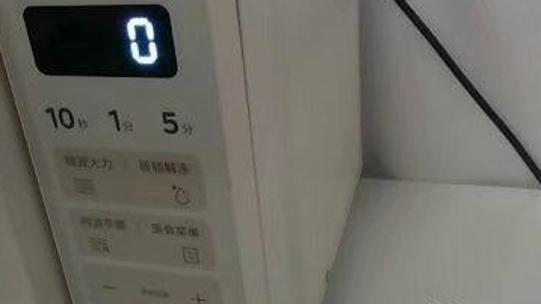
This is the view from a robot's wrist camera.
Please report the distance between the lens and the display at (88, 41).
Around 0.190m.

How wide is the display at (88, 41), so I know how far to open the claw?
Around 0.023m.

